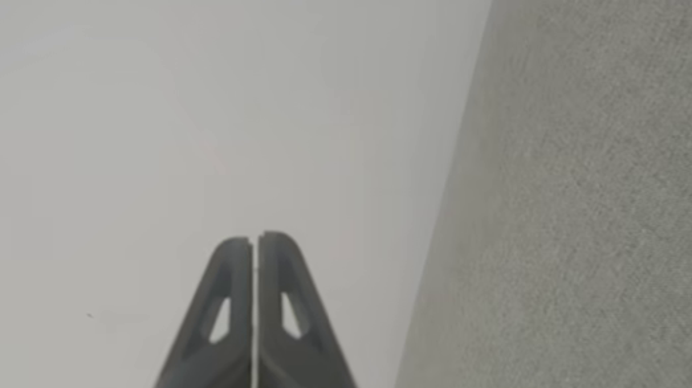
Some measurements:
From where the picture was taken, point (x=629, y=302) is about 10.1 inches away.
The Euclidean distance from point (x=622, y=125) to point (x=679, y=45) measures 1.6 inches.
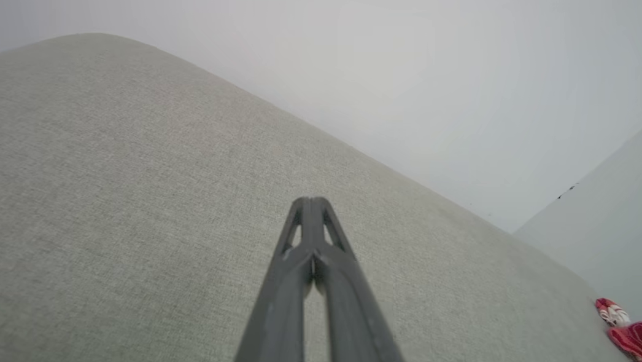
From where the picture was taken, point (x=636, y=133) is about 27.1 inches away.
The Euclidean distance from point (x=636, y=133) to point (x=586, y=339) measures 22.4 inches.
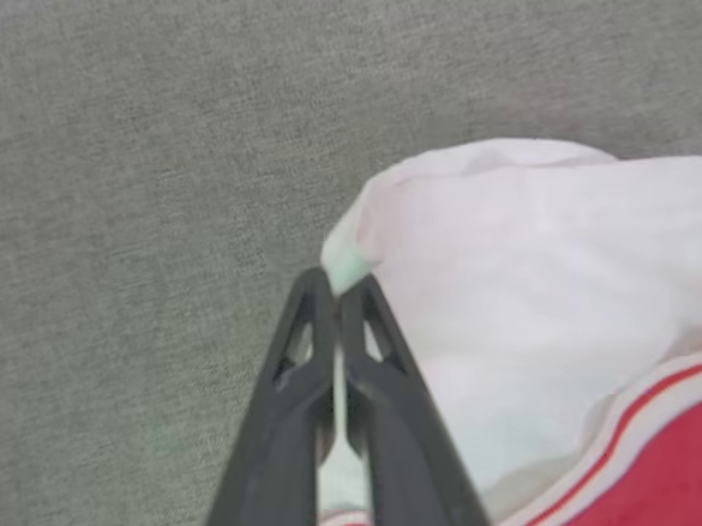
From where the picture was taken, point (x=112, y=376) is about 7.3 inches away.
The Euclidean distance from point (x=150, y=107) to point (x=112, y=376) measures 3.4 inches.
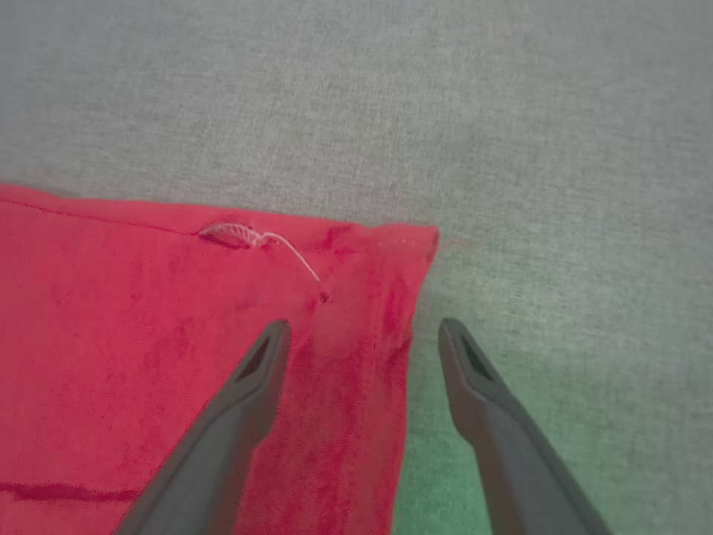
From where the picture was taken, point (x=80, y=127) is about 6.1 inches away.
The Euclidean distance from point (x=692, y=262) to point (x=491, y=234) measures 2.7 inches.
